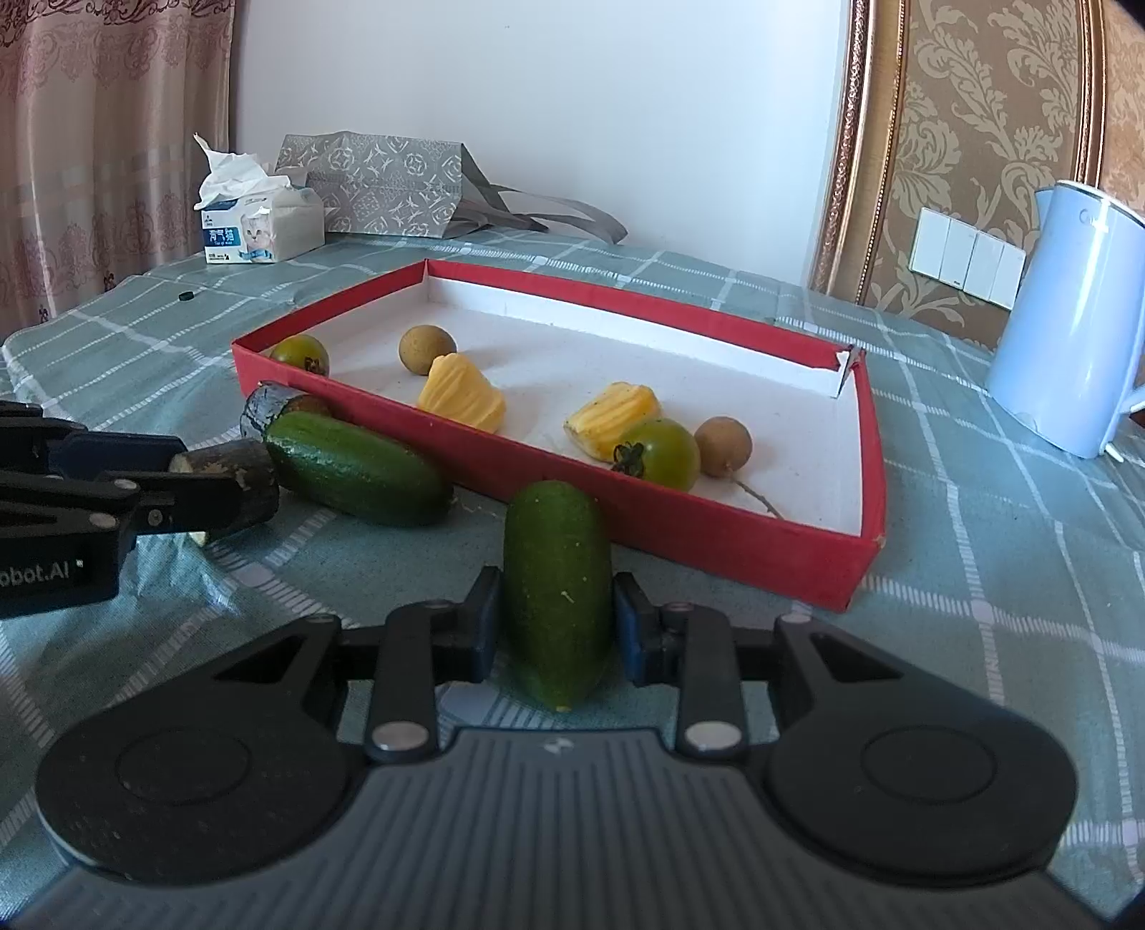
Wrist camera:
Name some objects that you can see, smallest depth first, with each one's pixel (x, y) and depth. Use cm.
1. dark brown root vegetable: [248, 461]; 16.8 cm
2. green tomato: [661, 451]; 19.6 cm
3. dark brown root vegetable: [268, 400]; 20.4 cm
4. yellow pineapple piece: [600, 425]; 22.4 cm
5. yellow pineapple piece: [455, 388]; 23.1 cm
6. green tomato: [305, 352]; 24.3 cm
7. red and white box: [551, 344]; 33.4 cm
8. tissue pack: [280, 224]; 48.5 cm
9. white wall switch: [961, 238]; 50.3 cm
10. white wall switch: [980, 276]; 51.3 cm
11. white wall switch: [932, 227]; 51.6 cm
12. gray patterned bag: [366, 184]; 55.5 cm

